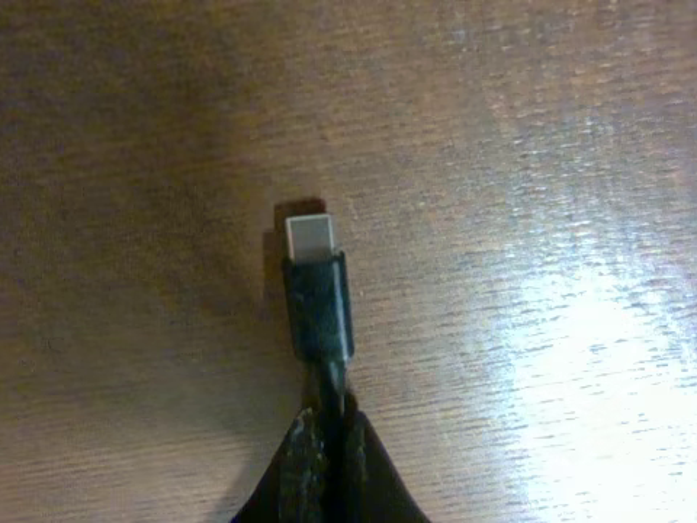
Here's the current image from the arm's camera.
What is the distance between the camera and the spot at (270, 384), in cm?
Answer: 9.0 centimetres
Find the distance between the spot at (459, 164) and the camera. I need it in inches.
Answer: 3.0 inches
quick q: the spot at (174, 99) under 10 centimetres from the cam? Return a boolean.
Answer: True
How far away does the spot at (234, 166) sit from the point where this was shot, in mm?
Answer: 73 millimetres
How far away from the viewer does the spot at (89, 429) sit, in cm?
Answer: 9.2 centimetres
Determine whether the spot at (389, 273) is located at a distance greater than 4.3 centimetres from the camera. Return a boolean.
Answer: True
